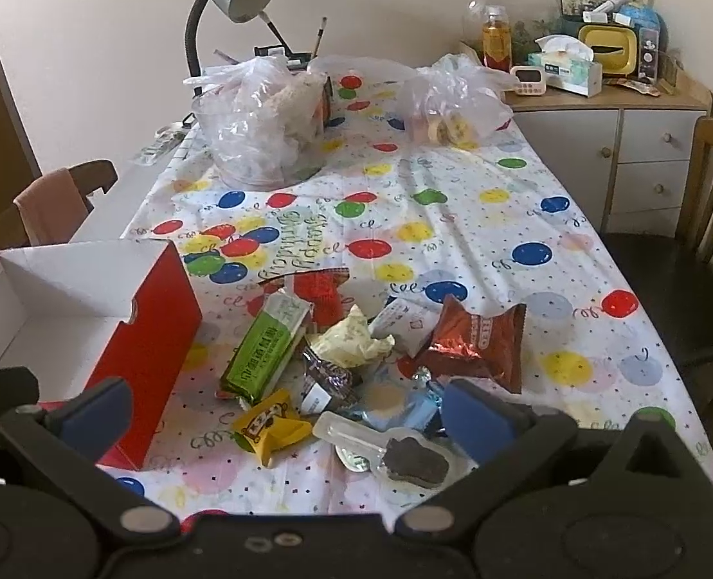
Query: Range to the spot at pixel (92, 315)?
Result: ~50.7 centimetres
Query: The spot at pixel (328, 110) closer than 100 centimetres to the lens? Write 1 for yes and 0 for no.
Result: 1
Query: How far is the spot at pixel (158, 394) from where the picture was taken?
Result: ~39.4 centimetres
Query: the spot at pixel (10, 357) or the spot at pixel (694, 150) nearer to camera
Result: The spot at pixel (10, 357)
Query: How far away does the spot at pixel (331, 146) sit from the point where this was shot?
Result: ~80.3 centimetres
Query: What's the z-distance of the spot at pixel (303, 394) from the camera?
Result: ~39.1 centimetres
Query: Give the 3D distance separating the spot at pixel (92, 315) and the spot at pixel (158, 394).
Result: ~18.8 centimetres
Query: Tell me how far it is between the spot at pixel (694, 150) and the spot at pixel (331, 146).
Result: ~85.0 centimetres
